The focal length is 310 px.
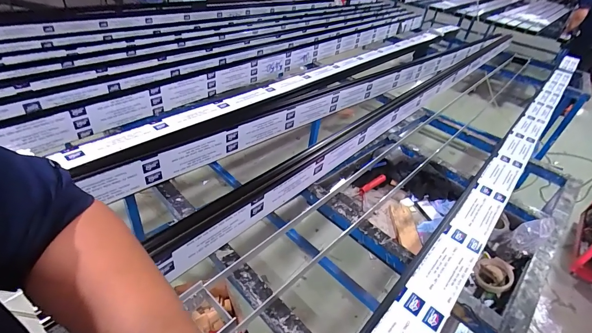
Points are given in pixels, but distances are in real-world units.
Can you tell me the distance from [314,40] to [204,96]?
868 millimetres

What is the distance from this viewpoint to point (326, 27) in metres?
2.280

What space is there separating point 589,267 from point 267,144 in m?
2.380

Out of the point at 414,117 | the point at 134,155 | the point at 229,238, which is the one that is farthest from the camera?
the point at 414,117

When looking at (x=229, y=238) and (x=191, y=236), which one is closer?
(x=191, y=236)

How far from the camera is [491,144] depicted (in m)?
1.322

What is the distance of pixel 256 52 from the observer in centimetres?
154.6

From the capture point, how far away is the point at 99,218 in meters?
0.300

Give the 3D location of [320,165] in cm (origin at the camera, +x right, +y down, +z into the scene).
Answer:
(7.3, -0.4, 92.0)

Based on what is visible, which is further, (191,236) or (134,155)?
(134,155)

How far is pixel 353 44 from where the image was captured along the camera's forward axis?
2.135 m

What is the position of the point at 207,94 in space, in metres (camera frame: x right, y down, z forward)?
(-0.374, -0.304, 1.291)

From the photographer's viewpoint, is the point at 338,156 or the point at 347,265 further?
the point at 347,265

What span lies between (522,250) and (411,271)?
418 millimetres

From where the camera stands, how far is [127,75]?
1.196m

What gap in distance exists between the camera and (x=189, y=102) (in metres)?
1.235

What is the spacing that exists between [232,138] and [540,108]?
1550 millimetres

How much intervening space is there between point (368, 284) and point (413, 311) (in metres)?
1.144

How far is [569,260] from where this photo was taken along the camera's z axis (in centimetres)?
188.2

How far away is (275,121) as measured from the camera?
1.077m

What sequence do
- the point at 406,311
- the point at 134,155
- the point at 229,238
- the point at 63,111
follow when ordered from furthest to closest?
1. the point at 63,111
2. the point at 134,155
3. the point at 229,238
4. the point at 406,311

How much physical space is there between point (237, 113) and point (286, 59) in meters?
0.643

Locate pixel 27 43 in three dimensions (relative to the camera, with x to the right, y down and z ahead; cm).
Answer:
(-114.3, -52.6, 130.5)
